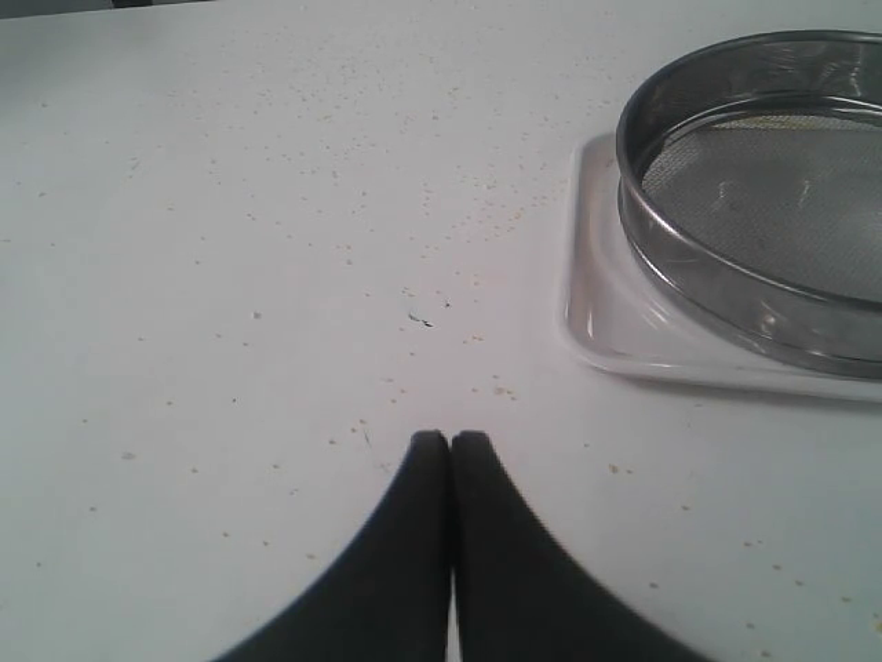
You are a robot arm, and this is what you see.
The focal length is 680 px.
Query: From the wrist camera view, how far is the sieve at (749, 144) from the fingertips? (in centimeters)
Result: I'd put it at 35.2 cm.
